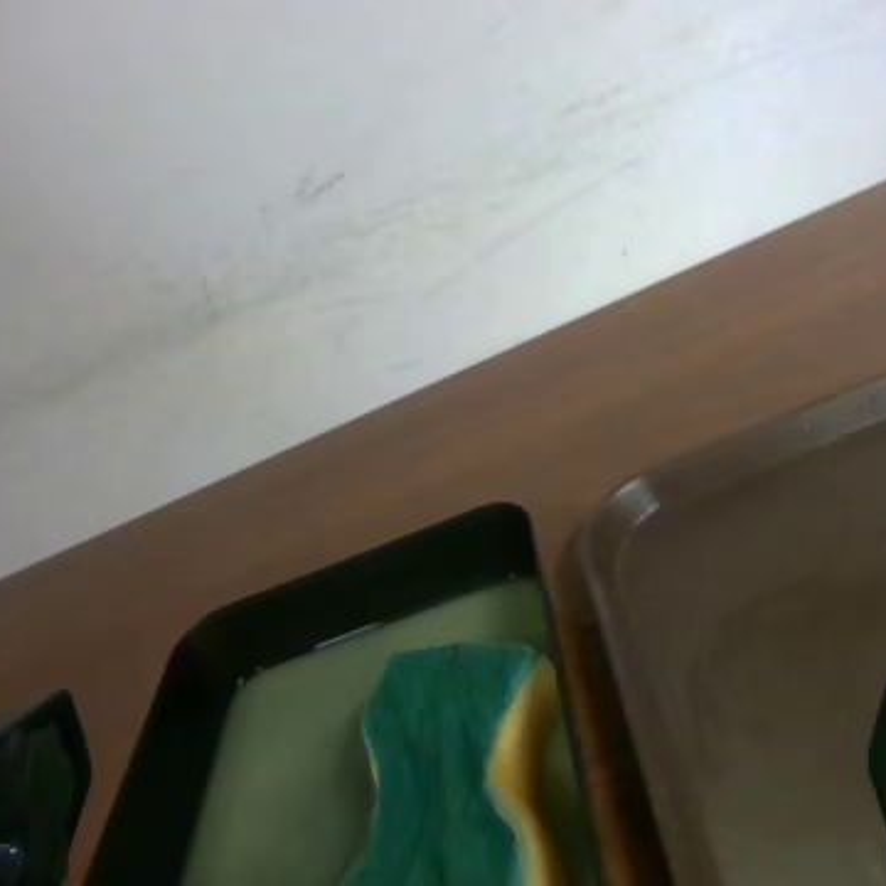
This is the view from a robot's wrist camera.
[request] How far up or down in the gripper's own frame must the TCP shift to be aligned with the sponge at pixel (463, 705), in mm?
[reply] down by 141 mm
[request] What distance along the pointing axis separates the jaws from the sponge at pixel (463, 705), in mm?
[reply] 149 mm
